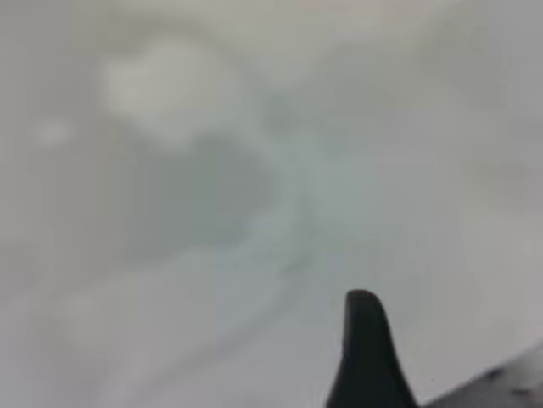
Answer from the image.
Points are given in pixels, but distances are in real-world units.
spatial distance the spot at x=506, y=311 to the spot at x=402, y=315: 84 mm
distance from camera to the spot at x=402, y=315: 329 mm
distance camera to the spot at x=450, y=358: 353 mm
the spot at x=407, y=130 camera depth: 298 mm
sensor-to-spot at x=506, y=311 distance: 361 mm
